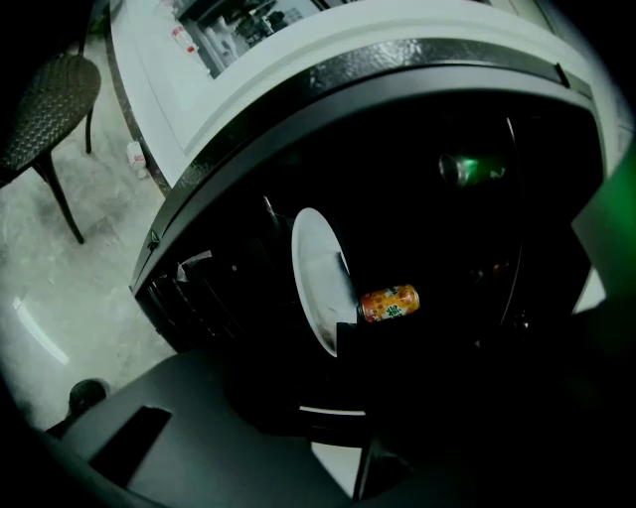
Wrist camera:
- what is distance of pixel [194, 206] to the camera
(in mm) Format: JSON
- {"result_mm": 76}
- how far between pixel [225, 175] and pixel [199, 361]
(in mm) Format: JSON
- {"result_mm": 619}
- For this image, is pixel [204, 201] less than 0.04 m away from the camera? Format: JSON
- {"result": false}
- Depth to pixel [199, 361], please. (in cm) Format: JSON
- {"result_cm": 35.6}
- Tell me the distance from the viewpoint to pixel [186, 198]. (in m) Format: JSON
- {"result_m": 0.075}
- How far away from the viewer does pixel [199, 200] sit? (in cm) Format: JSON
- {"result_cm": 7.3}
